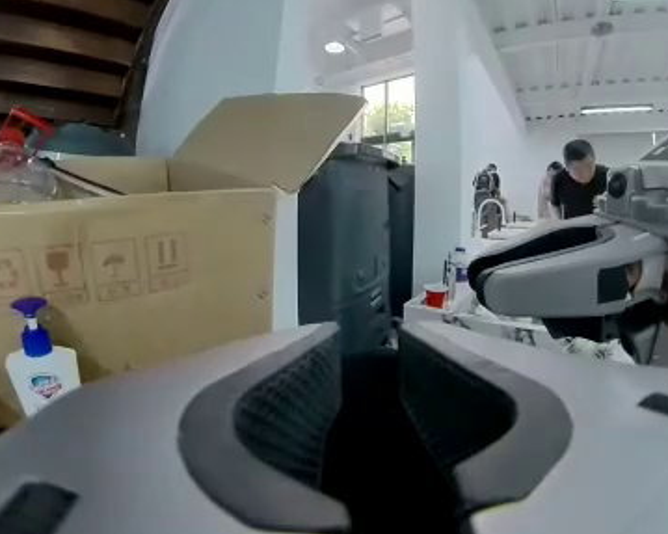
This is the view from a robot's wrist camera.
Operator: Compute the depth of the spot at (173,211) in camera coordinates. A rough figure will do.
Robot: approximately 31 centimeters
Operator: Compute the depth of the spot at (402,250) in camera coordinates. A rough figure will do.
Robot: approximately 148 centimeters
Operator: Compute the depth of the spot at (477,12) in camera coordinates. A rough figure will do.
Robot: approximately 146 centimeters
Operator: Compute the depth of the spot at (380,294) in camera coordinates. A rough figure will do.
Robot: approximately 124 centimeters
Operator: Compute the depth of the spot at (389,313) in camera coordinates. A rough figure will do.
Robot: approximately 133 centimeters
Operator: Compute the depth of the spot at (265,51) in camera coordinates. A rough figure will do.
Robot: approximately 65 centimeters
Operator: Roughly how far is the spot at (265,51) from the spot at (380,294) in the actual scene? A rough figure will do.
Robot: approximately 103 centimeters
